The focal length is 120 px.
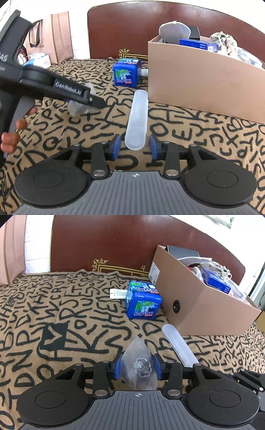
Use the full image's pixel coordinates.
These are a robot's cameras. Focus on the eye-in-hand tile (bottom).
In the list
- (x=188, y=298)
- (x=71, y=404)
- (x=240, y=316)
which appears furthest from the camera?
(x=240, y=316)

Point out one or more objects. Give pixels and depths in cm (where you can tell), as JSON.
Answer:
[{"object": "white tube", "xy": [118, 293], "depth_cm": 26.6}, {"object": "cardboard box", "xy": [203, 307], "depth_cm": 18.6}, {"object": "dark red headboard", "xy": [107, 243], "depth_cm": 30.3}, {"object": "clear plastic bag", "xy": [138, 362]}]

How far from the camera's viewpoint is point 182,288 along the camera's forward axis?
210mm

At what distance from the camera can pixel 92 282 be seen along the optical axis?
0.285 metres

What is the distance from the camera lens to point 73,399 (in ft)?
0.166

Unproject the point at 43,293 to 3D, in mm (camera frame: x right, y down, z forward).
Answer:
(-211, -77, 210)

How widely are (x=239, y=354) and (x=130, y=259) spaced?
43.4 cm

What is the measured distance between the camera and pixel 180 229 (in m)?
0.292

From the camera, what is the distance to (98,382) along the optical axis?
69mm

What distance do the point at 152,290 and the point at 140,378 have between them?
16.2 cm

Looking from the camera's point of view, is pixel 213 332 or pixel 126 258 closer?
pixel 213 332

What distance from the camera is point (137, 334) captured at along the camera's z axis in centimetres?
20.4

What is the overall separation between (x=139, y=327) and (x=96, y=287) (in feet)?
0.483

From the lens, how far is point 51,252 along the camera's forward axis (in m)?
0.270

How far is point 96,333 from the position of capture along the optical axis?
0.601 ft

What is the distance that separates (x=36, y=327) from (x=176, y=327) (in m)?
0.252

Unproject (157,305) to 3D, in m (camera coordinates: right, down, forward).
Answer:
(0.036, -0.040, 0.216)

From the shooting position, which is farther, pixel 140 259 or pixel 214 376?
pixel 140 259
